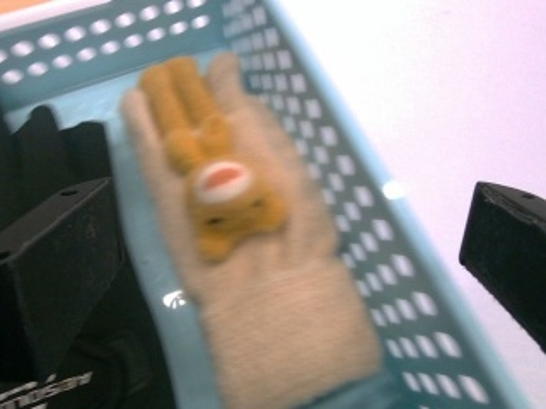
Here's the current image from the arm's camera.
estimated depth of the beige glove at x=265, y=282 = 18 cm.
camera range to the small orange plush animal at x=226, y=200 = 16 cm.
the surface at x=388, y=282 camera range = 15 cm.
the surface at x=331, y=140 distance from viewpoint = 16 cm.
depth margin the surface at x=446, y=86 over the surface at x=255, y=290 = 8 cm.
